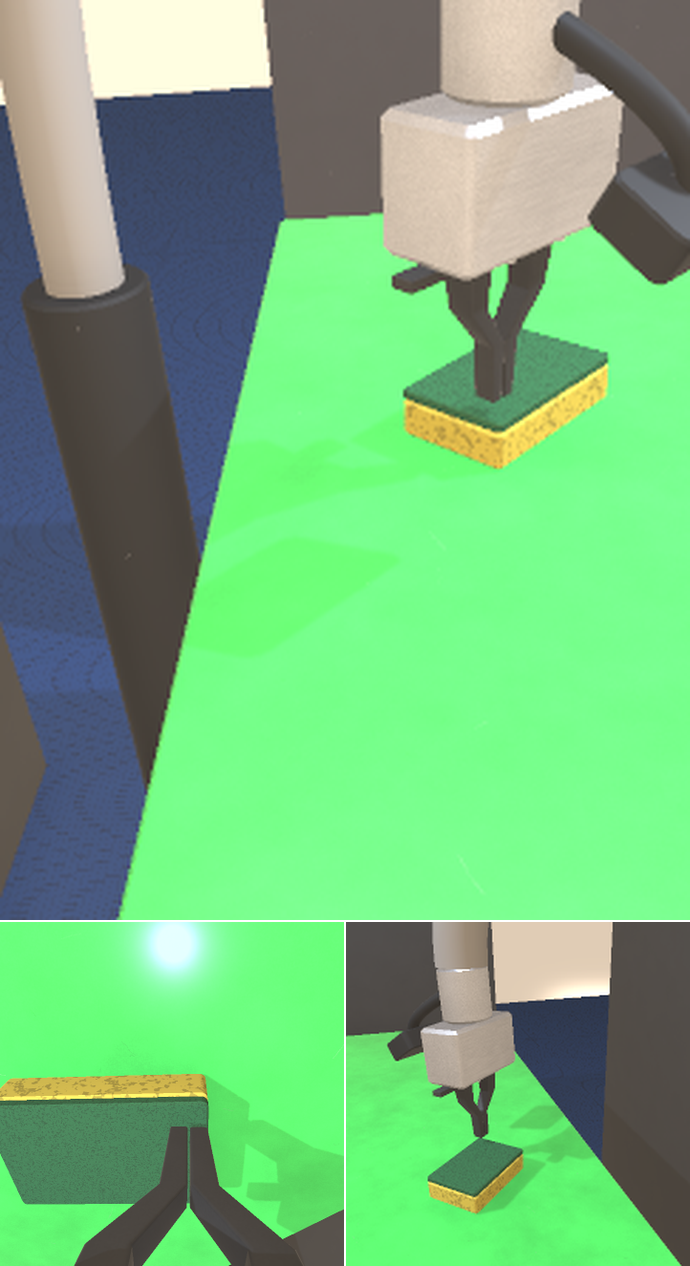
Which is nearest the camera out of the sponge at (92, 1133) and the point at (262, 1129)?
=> the sponge at (92, 1133)
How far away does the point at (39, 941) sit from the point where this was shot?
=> 4.7 in
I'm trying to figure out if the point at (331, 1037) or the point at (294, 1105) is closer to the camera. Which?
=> the point at (331, 1037)
